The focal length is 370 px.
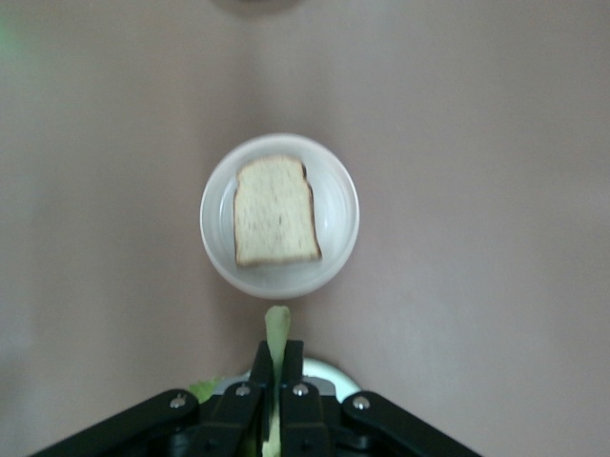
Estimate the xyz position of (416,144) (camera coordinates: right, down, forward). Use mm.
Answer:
(137, -109, 465)

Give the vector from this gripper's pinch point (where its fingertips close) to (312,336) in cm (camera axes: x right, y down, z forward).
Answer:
(1.7, 7.3, 29.4)

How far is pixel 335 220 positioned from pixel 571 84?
335 mm

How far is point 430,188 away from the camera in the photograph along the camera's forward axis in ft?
1.50

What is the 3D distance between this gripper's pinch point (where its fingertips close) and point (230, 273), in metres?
0.30

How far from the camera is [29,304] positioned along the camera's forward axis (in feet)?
1.68

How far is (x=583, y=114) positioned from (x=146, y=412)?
0.54 metres

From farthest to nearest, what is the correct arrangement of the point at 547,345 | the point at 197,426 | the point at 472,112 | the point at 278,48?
the point at 278,48 > the point at 472,112 > the point at 547,345 > the point at 197,426

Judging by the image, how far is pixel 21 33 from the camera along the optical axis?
1.834 feet

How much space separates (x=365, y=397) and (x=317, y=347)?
0.36 m

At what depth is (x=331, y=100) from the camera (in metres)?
0.48

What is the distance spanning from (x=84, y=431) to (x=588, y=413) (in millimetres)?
510

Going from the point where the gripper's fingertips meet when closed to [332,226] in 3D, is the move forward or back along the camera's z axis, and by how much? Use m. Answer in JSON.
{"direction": "forward", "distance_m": 0.291}

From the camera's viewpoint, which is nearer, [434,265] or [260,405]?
[260,405]

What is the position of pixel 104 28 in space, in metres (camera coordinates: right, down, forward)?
(-0.301, -0.300, 0.541)

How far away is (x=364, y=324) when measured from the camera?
1.479 ft

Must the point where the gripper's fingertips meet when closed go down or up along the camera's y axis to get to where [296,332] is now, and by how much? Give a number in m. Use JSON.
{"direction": "down", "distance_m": 0.069}

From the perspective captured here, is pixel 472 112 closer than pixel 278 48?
Yes

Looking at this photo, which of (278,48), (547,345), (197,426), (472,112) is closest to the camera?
(197,426)

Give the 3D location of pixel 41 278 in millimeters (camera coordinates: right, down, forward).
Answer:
(-374, 68, 514)

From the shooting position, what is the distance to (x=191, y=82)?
0.51 m

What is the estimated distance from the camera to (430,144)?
46.2 centimetres

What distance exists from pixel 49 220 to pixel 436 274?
1.753 ft

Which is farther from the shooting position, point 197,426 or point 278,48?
point 278,48

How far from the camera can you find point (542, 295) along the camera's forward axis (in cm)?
42.8

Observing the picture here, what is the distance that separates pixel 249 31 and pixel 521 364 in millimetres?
550

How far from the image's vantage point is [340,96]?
1.585 feet
